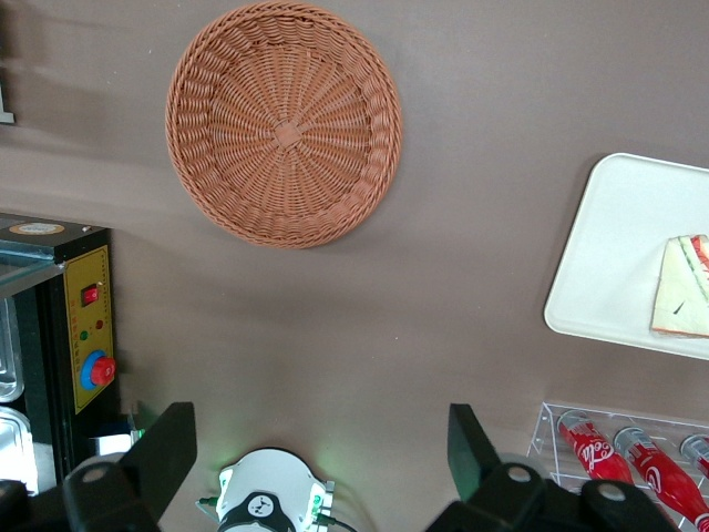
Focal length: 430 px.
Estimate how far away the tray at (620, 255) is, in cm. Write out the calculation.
True size ≈ 26.7 cm
Edges: (624, 344), (658, 160)
Apparent size = √((658 − 624)² + (344 − 160)²) = 187 px
Depth = focal length × true size ÷ apparent size = 430 × 26.7 ÷ 187 = 61.4 cm
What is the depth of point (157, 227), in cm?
63.1
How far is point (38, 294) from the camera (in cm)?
52.1
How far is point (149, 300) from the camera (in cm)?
66.8
